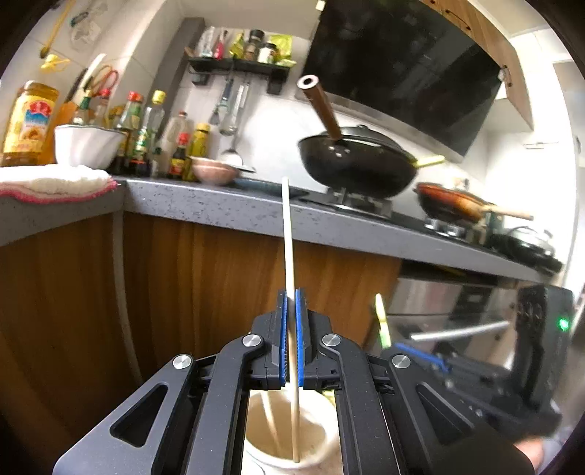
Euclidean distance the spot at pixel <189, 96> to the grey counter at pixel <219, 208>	773 mm
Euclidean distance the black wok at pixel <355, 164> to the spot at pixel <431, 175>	711 mm
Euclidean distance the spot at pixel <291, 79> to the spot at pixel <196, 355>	951 mm
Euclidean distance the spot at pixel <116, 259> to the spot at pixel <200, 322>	175 mm
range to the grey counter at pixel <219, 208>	267 mm
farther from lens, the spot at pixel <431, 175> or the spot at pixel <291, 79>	The spot at pixel <431, 175>
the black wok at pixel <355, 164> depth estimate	477 mm
